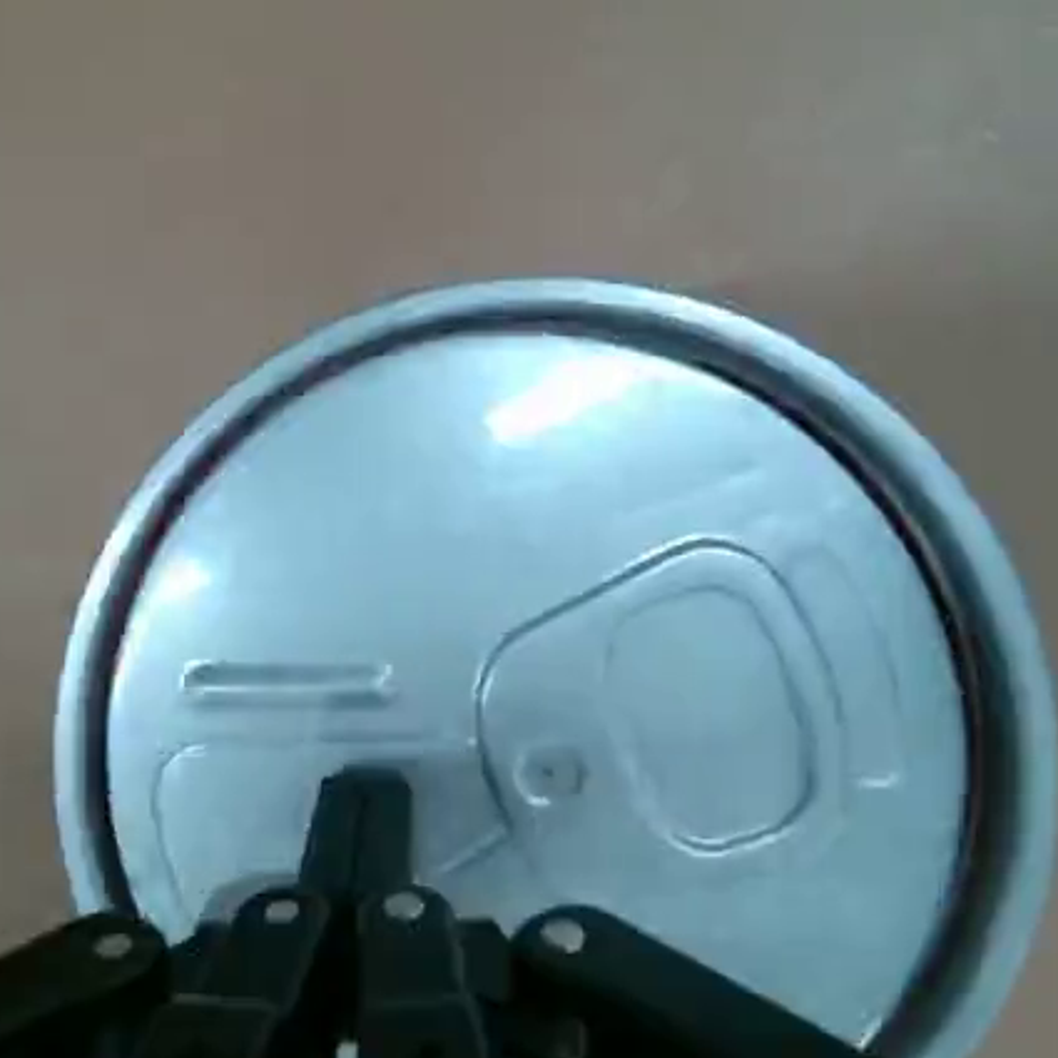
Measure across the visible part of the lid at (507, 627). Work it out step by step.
Actual span ≈ 14.4 cm
Edge pixels: (103, 564), (963, 699)
Span in the image = √((963 - 103)² + (699 - 564)²) = 871 px
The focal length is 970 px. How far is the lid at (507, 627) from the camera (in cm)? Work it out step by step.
Depth = focal length · actual span / span in the image = 970 · 14.4 / 871 = 16.0 cm
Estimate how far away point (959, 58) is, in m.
0.344
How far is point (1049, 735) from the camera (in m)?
0.148
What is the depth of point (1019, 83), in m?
0.342
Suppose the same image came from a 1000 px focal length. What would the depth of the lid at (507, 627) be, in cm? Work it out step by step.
Depth = focal length · actual span / span in the image = 1000 · 14.4 / 871 = 16.5 cm
